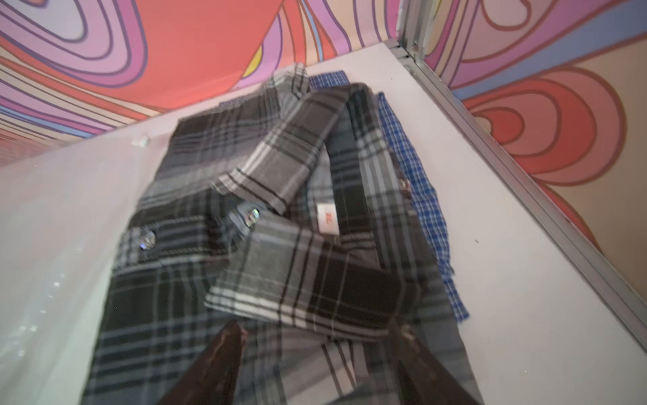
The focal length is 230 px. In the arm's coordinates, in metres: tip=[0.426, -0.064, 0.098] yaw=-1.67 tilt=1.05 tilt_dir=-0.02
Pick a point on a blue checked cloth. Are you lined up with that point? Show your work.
Blue checked cloth: at (420, 196)
Spot straight below the gripper: (327, 341)
Offset right in the image ≈ 0.078 m
Offset up in the image ≈ 0.099 m
Image right, in the arm's axes = (cos(yaw), sin(yaw)) = (cos(-1.67), sin(-1.67)) = (-0.099, -0.995)
Image up, in the arm's axes = (-sin(yaw), cos(yaw)) = (0.995, -0.099)
Move = offset right · image right + offset up · image up = 0.078 · (-0.099, -0.995) + 0.099 · (0.995, -0.099) = (0.091, -0.087) m
Goal = tip + move = (0.426, -0.064) + (0.091, -0.087) = (0.517, -0.151) m
Distance to move = √(0.091² + (-0.087)²) = 0.126 m
Lined up (within 0.02 m)? 0.126 ≥ 0.02, so no
